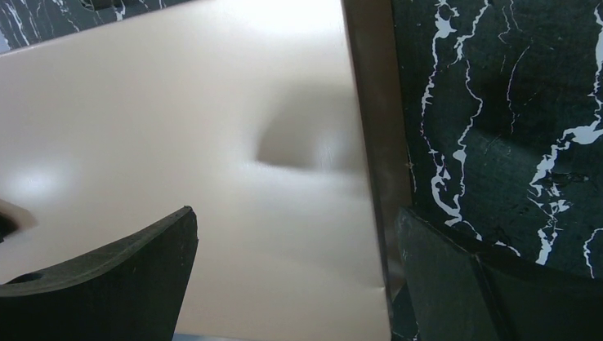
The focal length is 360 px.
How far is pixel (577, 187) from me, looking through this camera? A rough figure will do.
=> about 17 cm
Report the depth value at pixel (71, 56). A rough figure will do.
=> about 18 cm
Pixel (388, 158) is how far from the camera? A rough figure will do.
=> about 20 cm
